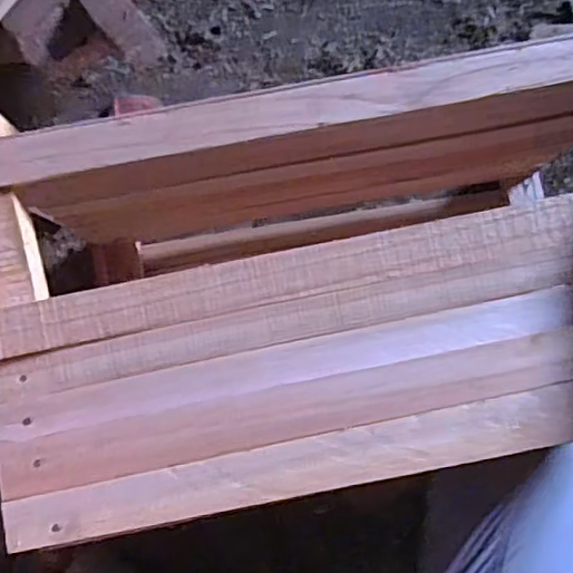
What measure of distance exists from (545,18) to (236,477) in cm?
70.4

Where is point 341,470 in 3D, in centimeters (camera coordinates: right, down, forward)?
(3.6, 12.0, 39.5)

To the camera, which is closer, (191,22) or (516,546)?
(516,546)

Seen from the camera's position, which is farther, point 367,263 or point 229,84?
point 229,84

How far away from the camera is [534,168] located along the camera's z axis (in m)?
0.747

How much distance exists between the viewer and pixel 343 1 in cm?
82.0

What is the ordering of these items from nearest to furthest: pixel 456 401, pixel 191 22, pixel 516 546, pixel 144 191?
pixel 456 401
pixel 516 546
pixel 144 191
pixel 191 22

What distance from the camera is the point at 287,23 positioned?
2.670 ft

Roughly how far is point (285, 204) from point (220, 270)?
0.364m

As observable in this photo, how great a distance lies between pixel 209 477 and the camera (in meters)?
0.404

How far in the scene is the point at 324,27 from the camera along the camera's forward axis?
81.3 centimetres

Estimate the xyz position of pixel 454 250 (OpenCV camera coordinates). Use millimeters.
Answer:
(113, -23, 417)

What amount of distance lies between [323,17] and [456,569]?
659 millimetres

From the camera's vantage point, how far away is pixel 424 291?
0.417 m

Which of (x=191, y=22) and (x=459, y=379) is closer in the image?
(x=459, y=379)

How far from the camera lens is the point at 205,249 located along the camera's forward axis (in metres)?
0.783

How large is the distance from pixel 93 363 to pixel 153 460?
0.246 feet

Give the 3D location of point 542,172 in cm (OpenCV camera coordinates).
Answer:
(31.0, -13.6, 75.4)

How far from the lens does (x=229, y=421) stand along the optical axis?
0.409 meters

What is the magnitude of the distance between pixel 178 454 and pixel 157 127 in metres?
0.222

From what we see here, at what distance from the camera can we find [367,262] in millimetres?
421

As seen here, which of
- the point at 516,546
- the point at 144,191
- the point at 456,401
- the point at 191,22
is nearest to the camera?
the point at 456,401

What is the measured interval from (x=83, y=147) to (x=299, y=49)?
44.5 centimetres
